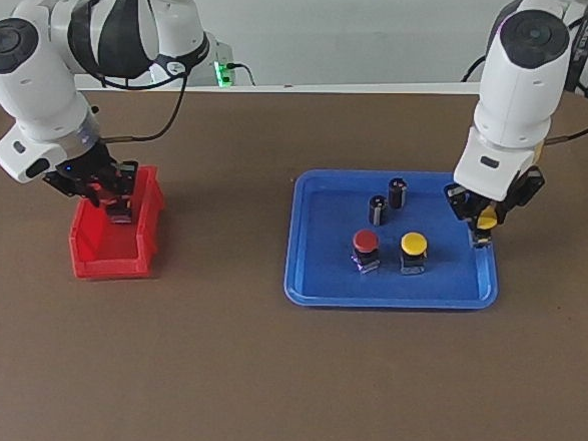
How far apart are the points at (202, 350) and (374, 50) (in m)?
1.279
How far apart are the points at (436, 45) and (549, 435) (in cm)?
137.2
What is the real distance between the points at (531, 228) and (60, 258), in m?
0.788
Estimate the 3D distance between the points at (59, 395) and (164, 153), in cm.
45.7
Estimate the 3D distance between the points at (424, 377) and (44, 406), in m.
0.541
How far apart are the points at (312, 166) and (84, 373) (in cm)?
50.1
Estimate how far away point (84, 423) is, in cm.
85.8
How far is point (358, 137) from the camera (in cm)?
117.2
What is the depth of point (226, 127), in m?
1.181
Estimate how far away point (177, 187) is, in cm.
109.6
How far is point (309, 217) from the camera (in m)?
1.051
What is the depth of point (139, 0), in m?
0.778
